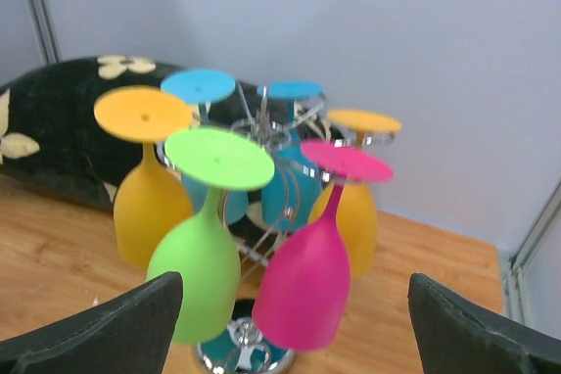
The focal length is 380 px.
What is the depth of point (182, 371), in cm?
50.3
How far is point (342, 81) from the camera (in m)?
0.766
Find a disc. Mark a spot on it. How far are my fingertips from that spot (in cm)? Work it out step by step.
Where the fingertips would meet: at (293, 282), depth ≈ 14.9 cm
Disc: at (133, 113), depth ≈ 31.3 cm
Forward = object depth − fingertip depth = 31.3 − 14.9 = 16.4 cm
Right of the fingertips ≈ -14.0 cm
Down from the fingertips ≈ -11.9 cm
Total distance = √(forward² + right² + down²) = √(16.4² + (-14.0)² + (-11.9)²) = 24.6 cm
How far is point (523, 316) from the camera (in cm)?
70.4
